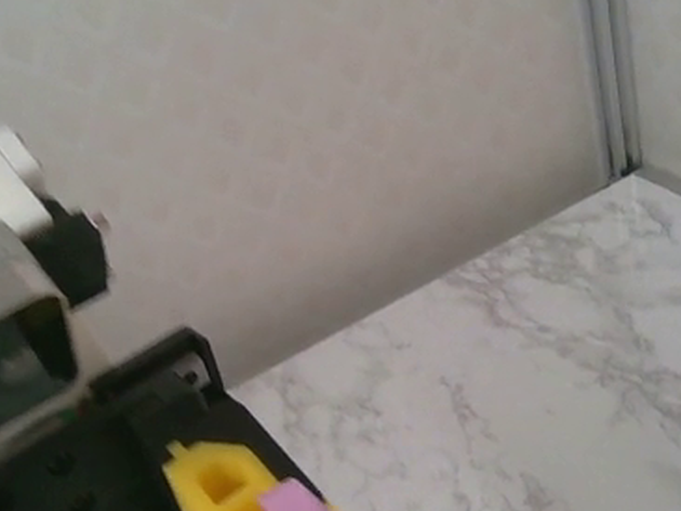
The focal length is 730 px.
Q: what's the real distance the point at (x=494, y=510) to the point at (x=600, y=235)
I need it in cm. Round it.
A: Approximately 35 cm.
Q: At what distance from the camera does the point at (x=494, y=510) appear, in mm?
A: I'd estimate 534 mm.
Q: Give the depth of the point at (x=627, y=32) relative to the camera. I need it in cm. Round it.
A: Around 80 cm.
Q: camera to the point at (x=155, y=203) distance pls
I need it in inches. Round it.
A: Somewhere near 28 in.
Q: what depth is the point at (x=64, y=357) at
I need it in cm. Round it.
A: Around 15 cm.
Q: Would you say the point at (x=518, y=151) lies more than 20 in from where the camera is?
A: Yep.
